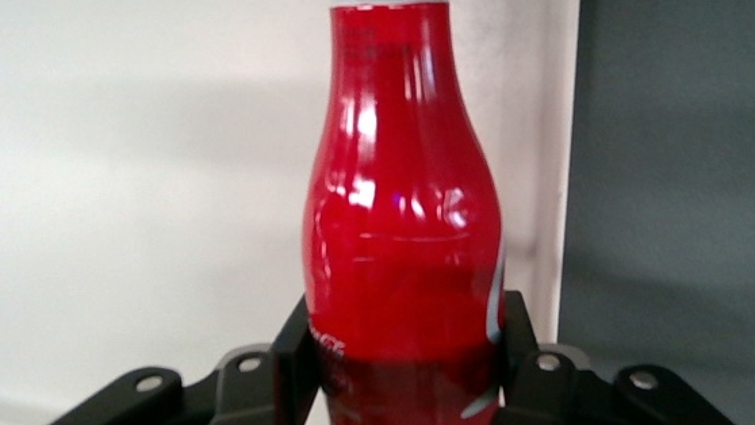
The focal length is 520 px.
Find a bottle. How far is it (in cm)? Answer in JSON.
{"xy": [403, 259], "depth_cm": 10.4}
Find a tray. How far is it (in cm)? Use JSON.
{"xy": [167, 49], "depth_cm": 21.5}
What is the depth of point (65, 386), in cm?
24.5
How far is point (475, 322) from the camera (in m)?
0.115
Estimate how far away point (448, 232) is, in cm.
10.6
